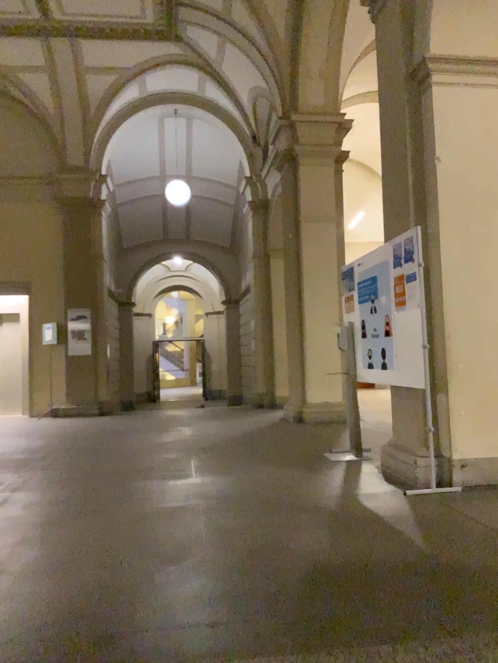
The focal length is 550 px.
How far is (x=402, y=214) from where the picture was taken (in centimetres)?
442

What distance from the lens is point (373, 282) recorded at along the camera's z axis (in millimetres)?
4852

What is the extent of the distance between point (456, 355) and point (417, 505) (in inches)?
45.9

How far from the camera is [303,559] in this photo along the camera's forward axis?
105 inches

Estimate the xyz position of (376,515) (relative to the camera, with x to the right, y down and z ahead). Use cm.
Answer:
(78, 116, 336)

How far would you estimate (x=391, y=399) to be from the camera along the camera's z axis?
4426 mm

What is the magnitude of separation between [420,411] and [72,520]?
258cm

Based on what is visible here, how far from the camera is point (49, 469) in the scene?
4.95 metres

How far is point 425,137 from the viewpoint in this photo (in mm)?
4262

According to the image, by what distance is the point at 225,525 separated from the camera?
10.6 ft

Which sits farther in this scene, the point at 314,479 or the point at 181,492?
the point at 314,479

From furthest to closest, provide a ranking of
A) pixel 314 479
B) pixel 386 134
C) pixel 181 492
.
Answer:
pixel 386 134 > pixel 314 479 > pixel 181 492

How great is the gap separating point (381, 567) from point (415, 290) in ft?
6.95

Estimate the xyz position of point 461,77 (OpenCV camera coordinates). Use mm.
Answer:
(1637, -1891, 4242)

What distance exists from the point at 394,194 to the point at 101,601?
3.64 m

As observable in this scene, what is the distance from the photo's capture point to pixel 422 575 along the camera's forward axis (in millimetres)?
2453

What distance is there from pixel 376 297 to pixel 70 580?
3283mm

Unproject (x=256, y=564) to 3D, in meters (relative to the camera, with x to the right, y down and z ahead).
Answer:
(0.04, 1.14, 2.62)

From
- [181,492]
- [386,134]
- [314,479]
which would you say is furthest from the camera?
[386,134]

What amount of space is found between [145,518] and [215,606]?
1.34 metres

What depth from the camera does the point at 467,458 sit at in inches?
158

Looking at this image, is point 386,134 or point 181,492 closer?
point 181,492
